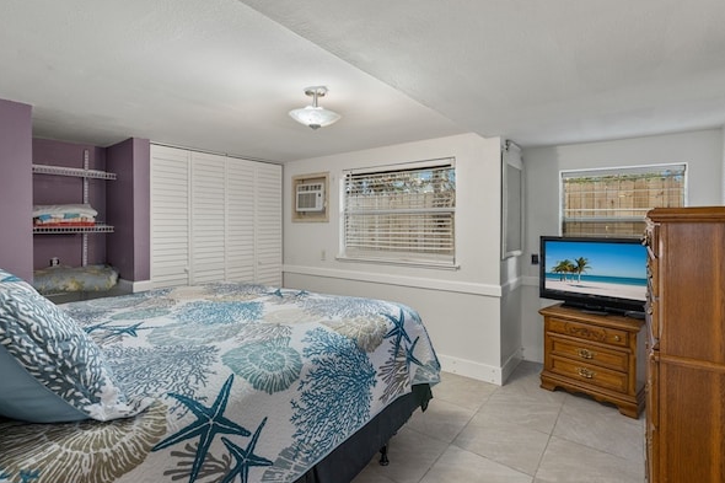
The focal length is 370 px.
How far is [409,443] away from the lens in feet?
7.86

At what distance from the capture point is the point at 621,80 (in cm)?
192

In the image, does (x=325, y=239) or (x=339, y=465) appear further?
(x=325, y=239)

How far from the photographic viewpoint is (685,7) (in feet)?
4.14

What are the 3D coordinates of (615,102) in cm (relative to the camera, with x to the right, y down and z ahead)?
(158, -87, 226)

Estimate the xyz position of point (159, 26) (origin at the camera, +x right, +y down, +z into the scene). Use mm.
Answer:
(-862, -912, 1582)

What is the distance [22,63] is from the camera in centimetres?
195

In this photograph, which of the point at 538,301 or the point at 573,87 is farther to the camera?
the point at 538,301

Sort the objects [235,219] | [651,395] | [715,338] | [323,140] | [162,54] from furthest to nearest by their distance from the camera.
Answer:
[235,219]
[323,140]
[162,54]
[651,395]
[715,338]

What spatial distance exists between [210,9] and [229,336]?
1.39 metres

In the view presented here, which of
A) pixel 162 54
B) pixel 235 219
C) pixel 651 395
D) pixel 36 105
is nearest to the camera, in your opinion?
pixel 651 395

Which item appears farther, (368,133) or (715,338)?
(368,133)

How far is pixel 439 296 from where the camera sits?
3.68 m

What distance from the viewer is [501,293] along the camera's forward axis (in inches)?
129

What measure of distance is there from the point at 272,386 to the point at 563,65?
195 centimetres

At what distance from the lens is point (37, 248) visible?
11.4 ft

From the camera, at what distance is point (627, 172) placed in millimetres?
3282

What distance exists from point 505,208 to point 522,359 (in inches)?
65.6

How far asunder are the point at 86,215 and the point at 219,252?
4.19 feet

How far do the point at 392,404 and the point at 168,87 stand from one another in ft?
7.66

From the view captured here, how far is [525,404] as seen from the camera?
2885 millimetres

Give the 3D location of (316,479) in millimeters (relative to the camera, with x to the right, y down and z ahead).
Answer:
(-196, 1021, 1571)

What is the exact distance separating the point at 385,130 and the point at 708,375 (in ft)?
8.92
